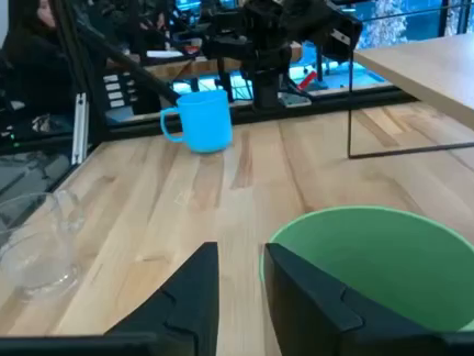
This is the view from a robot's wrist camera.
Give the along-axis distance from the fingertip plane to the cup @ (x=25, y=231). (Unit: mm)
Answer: 185 mm
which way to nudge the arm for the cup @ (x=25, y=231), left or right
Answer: left
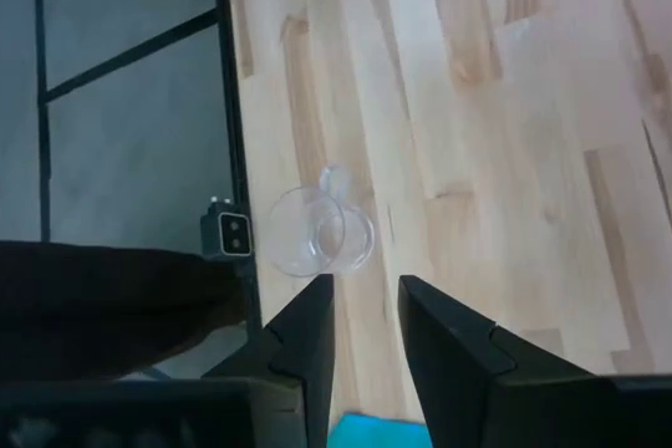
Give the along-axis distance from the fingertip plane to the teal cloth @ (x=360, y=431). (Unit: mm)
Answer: 182 mm
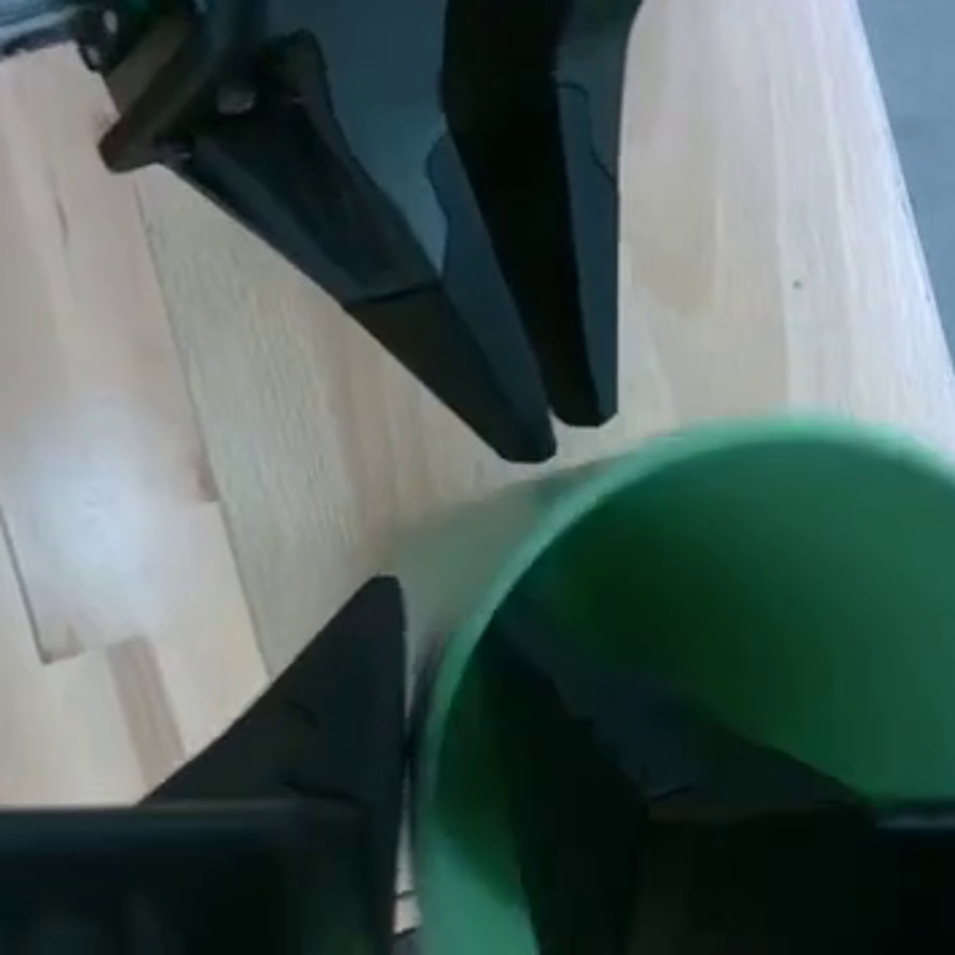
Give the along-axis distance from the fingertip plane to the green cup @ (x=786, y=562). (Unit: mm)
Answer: 27 mm
